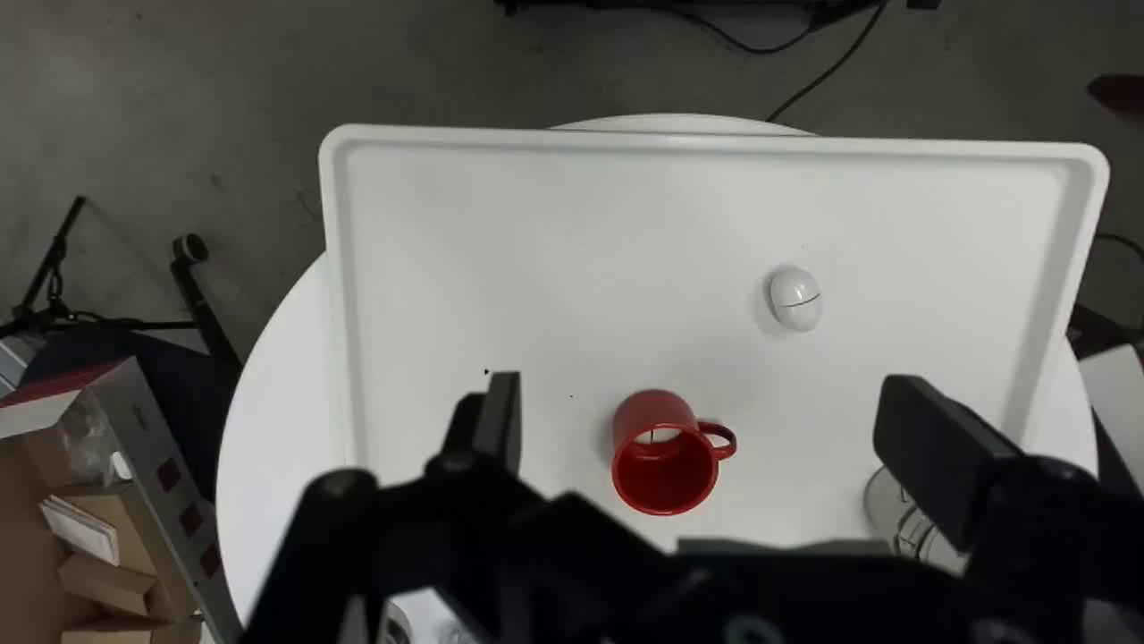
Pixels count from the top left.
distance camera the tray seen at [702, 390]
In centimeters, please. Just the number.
62.9
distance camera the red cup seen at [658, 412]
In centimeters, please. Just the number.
60.2
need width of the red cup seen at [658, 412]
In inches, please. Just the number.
4.4
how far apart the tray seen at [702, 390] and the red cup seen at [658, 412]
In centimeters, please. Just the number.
5.6
